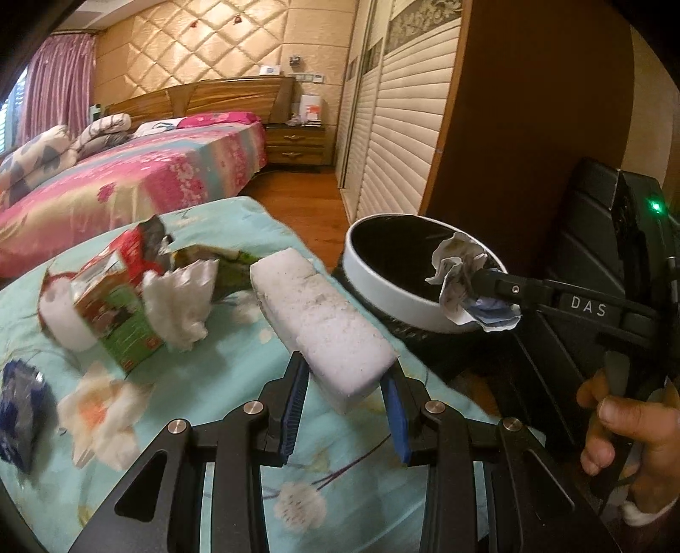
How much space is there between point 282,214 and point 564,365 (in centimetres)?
143.1

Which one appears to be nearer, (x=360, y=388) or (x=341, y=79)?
(x=360, y=388)

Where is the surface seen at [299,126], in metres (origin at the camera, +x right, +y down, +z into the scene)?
(-0.319, -1.242, 1.816)

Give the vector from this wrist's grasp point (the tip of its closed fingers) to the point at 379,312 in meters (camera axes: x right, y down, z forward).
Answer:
(0.038, -0.011, 0.132)

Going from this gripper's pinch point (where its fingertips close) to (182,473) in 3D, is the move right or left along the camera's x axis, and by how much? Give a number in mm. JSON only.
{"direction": "left", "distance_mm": 40}

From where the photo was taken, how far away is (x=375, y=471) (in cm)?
14.1

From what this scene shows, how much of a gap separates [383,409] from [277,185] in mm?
1841

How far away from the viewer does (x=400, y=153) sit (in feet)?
2.221

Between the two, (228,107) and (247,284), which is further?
(228,107)

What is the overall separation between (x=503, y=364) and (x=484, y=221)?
35.3 cm

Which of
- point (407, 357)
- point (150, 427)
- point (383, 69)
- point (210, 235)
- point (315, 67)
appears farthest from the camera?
point (315, 67)

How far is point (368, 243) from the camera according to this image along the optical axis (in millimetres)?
348

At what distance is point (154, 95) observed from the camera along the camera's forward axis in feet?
5.009

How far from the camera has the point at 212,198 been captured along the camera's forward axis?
97.3 centimetres

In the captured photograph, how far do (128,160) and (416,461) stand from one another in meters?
1.049

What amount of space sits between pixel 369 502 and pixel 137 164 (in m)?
0.946

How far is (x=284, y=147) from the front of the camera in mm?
1874

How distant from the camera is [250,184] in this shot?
1.743 metres

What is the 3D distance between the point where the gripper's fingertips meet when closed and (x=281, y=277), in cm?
4.9

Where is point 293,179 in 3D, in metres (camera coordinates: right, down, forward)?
(-0.354, -0.809, 1.899)

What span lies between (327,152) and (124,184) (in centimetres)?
177.9

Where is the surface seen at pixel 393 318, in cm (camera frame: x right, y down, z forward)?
(5.0, 2.9, 25.6)

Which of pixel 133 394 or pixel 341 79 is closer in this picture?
pixel 133 394

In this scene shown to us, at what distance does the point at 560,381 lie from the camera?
392 mm

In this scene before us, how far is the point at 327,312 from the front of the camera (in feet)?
0.376

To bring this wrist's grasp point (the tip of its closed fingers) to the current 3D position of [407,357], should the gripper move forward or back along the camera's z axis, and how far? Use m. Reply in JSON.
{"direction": "forward", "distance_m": 0.091}

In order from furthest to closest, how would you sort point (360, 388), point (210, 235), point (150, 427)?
point (210, 235), point (150, 427), point (360, 388)
